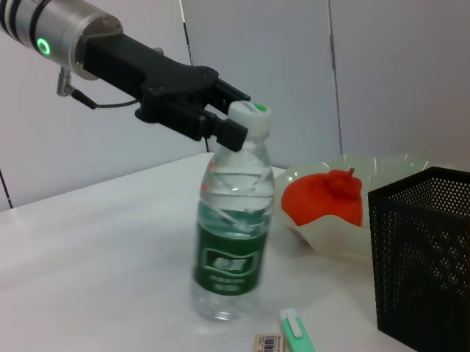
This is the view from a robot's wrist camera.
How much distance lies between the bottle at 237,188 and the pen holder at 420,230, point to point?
Best guess: 12.5 centimeters.
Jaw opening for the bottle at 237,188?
I'd put it at 5.6 centimeters.
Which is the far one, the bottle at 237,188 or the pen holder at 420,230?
The bottle is the more distant one.
